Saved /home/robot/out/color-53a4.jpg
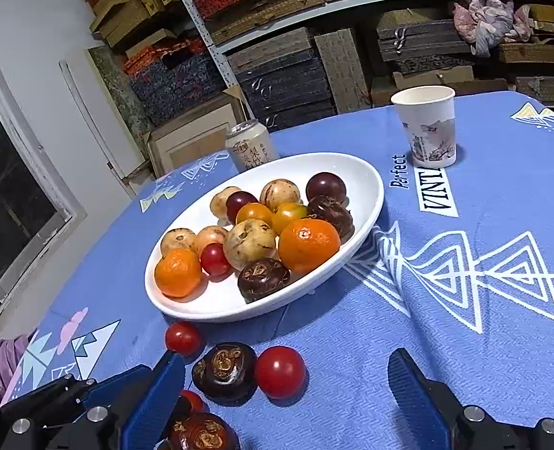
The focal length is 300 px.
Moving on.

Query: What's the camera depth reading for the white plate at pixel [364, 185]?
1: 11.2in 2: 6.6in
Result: 1
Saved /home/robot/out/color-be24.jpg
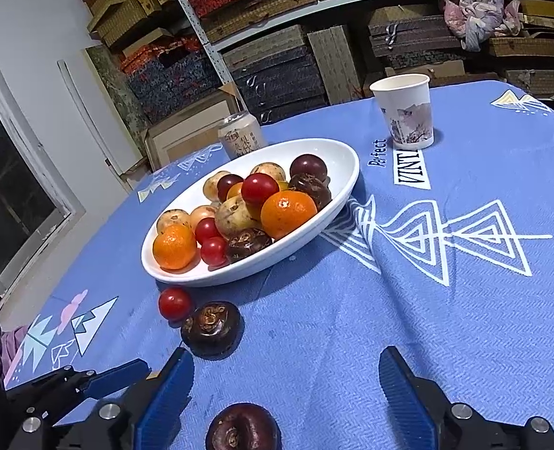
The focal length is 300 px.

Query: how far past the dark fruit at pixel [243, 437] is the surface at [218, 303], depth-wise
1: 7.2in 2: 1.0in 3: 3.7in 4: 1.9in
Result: 3
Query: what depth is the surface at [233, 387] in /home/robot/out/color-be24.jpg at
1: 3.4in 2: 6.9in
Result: 2
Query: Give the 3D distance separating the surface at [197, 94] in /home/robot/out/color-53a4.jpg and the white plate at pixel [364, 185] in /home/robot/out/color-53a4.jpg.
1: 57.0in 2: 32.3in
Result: 1
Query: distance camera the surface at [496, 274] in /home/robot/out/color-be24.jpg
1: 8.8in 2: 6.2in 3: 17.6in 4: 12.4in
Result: 2
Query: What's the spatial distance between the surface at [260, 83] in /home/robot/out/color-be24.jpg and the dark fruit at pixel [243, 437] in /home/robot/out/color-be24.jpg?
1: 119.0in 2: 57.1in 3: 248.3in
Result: 2
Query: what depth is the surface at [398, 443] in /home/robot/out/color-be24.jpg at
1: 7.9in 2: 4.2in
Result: 2
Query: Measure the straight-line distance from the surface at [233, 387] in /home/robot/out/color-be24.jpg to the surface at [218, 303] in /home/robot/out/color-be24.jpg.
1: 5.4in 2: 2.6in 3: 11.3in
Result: 2
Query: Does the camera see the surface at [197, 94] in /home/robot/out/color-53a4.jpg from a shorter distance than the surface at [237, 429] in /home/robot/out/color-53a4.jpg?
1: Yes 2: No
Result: 2
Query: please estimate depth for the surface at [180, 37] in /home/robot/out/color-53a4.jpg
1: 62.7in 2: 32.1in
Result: 1
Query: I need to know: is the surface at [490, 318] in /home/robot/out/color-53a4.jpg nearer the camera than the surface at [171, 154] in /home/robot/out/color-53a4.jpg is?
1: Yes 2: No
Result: 1
